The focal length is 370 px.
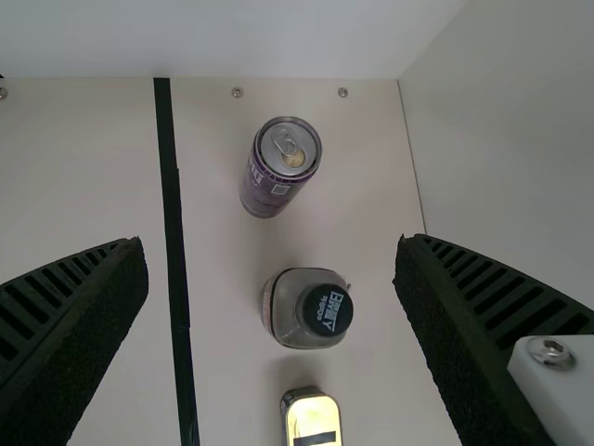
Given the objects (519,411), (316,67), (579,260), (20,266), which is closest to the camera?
(519,411)

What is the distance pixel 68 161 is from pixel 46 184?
0.107 ft

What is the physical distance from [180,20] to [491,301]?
0.378m

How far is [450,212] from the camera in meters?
0.434

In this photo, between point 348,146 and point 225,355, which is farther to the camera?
point 348,146

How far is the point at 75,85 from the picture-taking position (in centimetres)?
41.1

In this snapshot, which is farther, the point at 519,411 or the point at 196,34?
the point at 196,34

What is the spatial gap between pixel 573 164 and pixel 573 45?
0.091 metres

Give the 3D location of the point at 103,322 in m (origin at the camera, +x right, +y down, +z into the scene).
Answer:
(-0.046, 0.024, 0.087)

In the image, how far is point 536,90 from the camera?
12.24 inches

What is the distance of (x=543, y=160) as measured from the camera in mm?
312

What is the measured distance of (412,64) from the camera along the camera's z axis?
476mm

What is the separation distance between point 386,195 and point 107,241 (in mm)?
335

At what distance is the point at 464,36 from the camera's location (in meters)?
0.385

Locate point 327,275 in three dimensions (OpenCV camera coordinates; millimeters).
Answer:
(23, 41, 285)

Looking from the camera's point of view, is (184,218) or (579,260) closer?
(579,260)

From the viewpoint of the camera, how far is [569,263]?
0.299 m

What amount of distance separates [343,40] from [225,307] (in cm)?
32.9

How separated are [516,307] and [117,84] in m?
0.465

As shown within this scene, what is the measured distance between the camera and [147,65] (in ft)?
1.339

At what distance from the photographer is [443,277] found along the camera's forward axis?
0.295 ft

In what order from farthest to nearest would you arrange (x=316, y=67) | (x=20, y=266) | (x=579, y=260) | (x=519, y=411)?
(x=316, y=67)
(x=20, y=266)
(x=579, y=260)
(x=519, y=411)

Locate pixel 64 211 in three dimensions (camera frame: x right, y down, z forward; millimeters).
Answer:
(-248, -12, 385)
